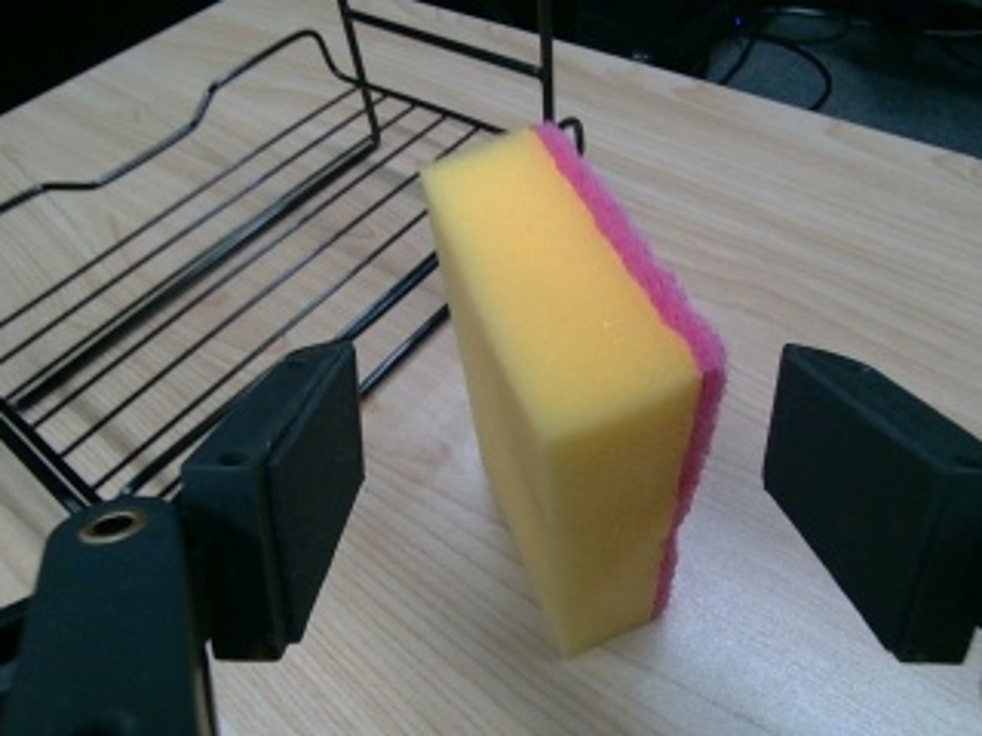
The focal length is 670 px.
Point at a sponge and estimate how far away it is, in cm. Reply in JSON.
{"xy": [569, 381], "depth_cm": 9.5}
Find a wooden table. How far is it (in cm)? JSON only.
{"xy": [857, 231], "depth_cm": 26.0}
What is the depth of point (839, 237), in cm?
25.8
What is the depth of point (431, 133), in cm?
33.3
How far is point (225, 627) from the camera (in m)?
0.07
